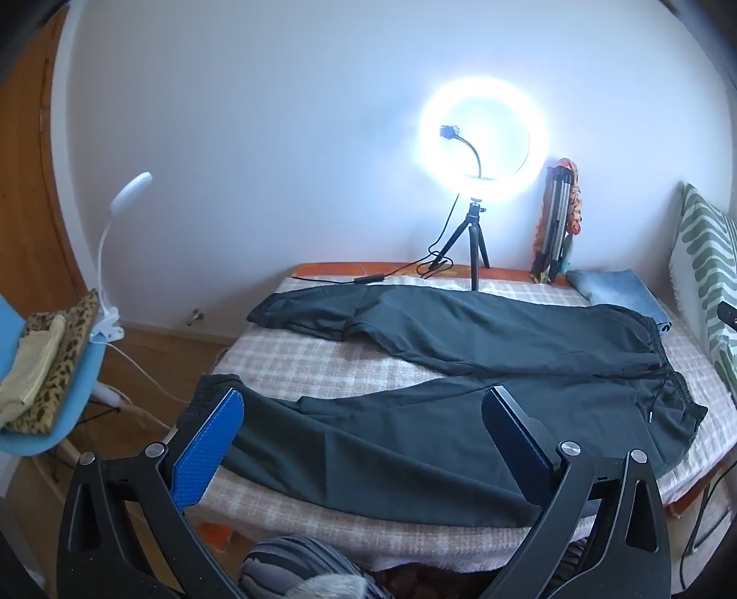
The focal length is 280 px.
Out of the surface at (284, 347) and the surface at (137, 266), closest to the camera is the surface at (284, 347).
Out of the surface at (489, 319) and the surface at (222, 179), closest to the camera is the surface at (489, 319).
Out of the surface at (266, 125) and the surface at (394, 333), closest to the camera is the surface at (394, 333).
